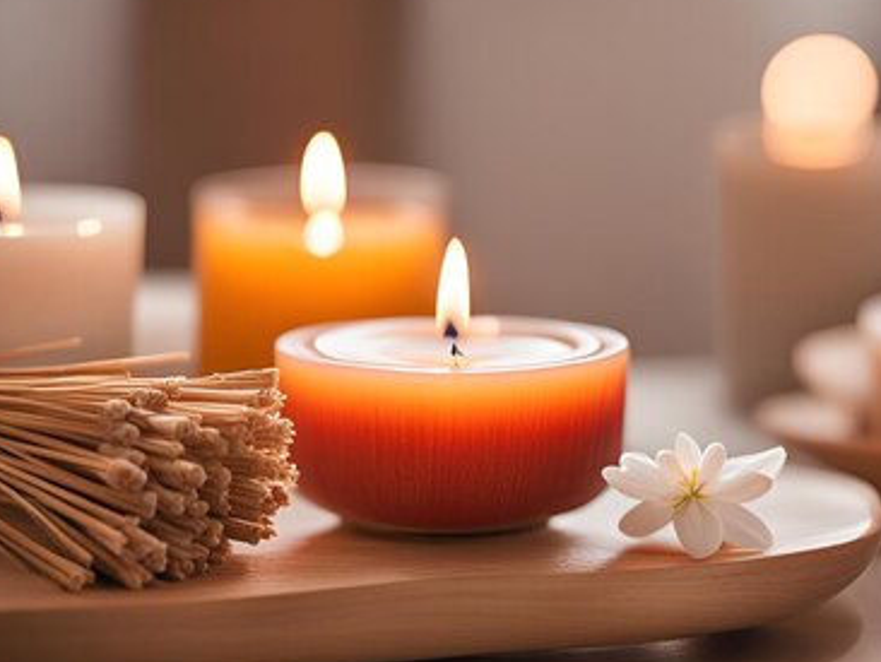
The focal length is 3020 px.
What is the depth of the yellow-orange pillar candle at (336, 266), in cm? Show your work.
Endpoints: (190, 236), (450, 236)
Actual size ≈ 7.1 cm
Size in the image = 450 − 190 = 260 px
Distance from the camera = focal length × actual size / size in the image = 3020 × 7.1 / 260 = 82.5 cm
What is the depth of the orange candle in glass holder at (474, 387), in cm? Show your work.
Endpoints: (274, 365), (630, 365)
Actual size ≈ 8.1 cm
Size in the image = 630 − 274 = 356 px
Distance from the camera = focal length × actual size / size in the image = 3020 × 8.1 / 356 = 68.7 cm
